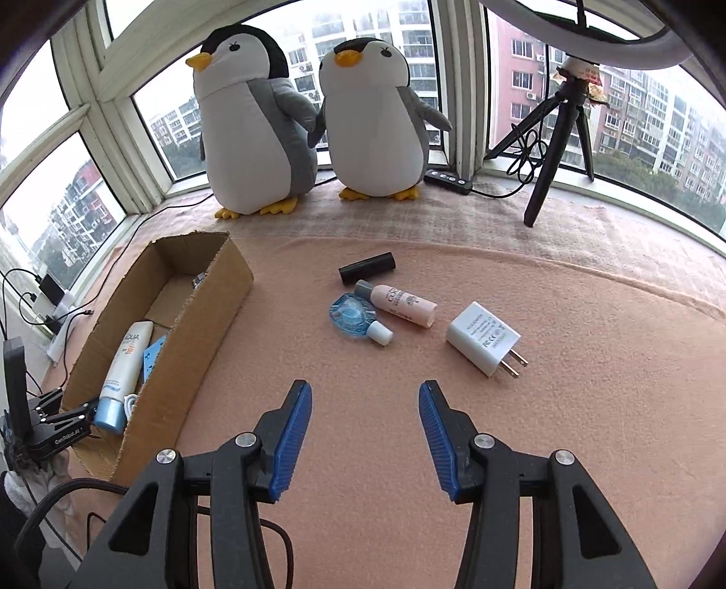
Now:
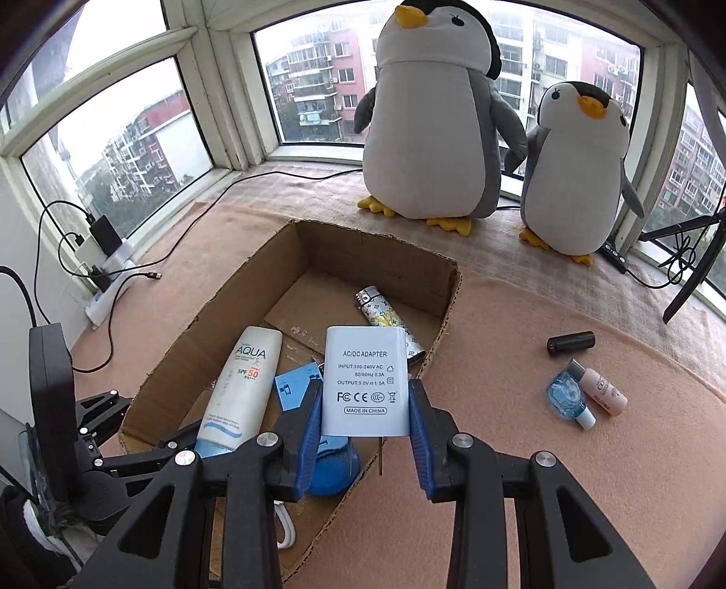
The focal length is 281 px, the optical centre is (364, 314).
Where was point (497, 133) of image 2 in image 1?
[293, 119]
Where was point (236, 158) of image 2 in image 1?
[141, 203]
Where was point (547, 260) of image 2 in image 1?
[365, 207]
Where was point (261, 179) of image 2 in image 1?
[159, 216]
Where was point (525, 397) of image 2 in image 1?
[314, 326]
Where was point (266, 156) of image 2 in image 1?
[164, 195]
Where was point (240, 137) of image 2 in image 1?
[141, 185]
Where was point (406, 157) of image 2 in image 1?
[226, 168]
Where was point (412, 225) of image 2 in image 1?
[249, 219]
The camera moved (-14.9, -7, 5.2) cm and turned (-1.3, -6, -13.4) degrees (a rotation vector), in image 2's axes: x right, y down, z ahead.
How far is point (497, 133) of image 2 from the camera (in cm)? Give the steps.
Match in image 1: (293, 119)
Lens distortion: too large to triangulate
Depth ≈ 24.1 cm
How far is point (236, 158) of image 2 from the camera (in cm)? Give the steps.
Match in image 1: (141, 203)
Lens distortion: too large to triangulate
Depth ≈ 48.5 cm
